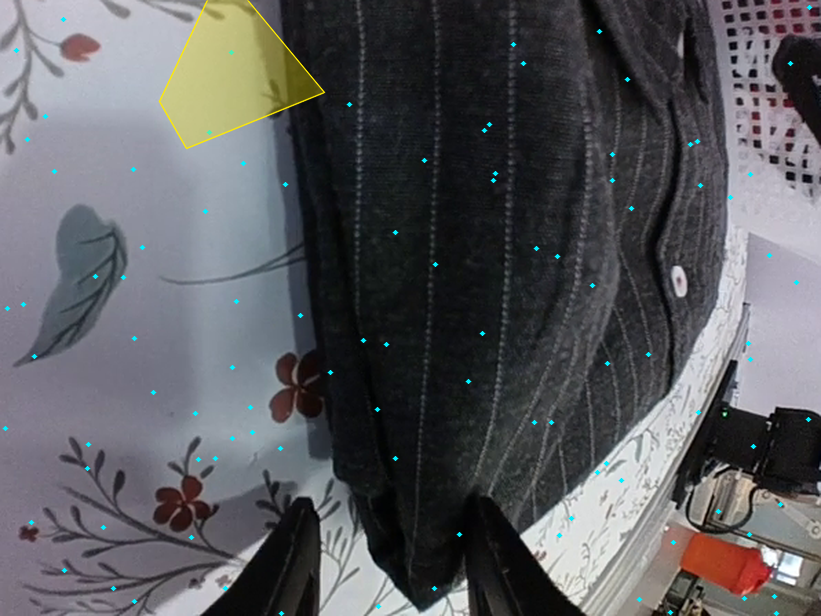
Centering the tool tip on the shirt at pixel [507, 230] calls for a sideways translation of 18 mm right.
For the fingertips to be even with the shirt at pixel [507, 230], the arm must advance 7 mm.
